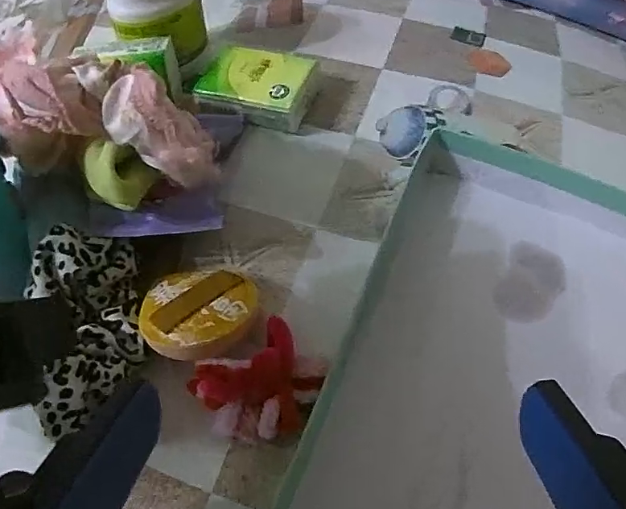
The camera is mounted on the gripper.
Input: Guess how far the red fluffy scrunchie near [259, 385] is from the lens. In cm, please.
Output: 18.3 cm
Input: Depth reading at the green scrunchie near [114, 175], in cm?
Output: 18.4 cm
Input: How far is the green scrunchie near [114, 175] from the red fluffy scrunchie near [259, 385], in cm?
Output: 9.9 cm
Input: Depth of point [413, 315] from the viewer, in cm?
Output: 21.5 cm
